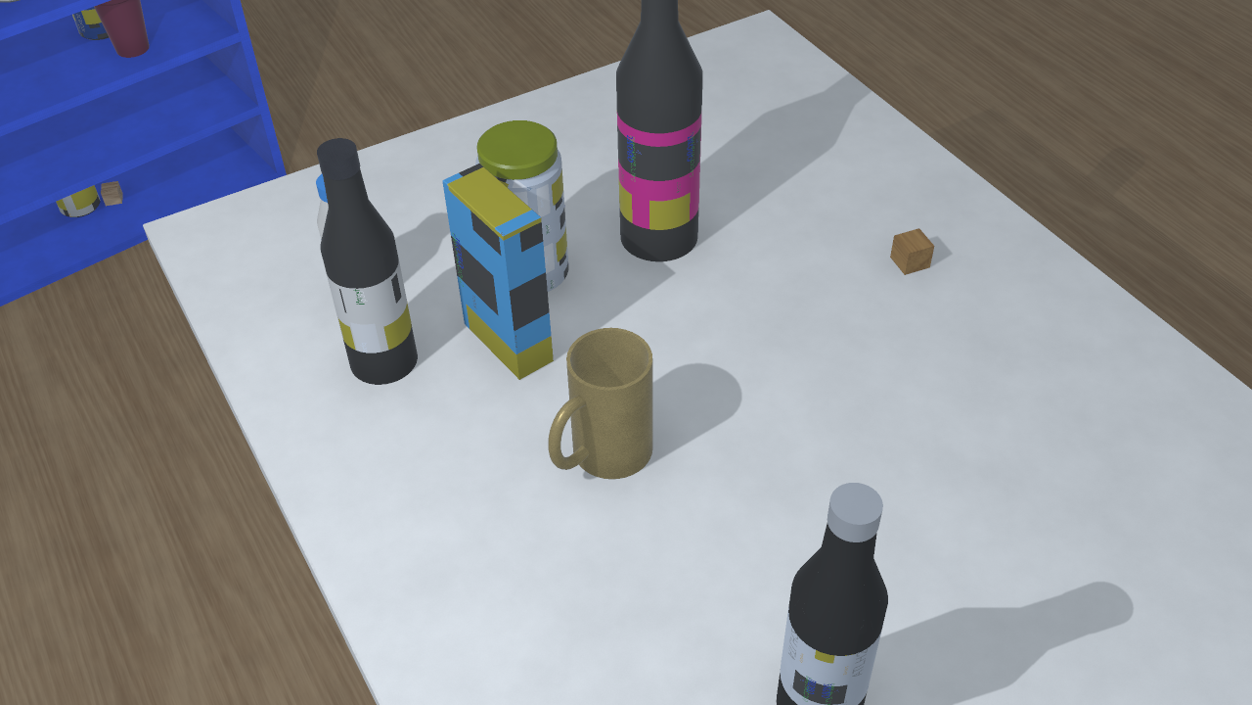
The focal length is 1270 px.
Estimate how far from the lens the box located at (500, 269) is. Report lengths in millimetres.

1025

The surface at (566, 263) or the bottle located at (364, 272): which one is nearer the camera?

bottle located at (364, 272)

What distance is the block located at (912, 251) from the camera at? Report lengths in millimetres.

1175

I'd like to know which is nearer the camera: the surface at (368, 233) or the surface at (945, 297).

surface at (368, 233)

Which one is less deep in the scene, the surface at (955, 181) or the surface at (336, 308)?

surface at (336, 308)

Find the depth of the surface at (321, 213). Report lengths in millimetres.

1099

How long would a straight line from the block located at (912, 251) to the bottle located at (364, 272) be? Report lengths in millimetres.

503

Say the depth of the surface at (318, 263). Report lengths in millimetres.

1219

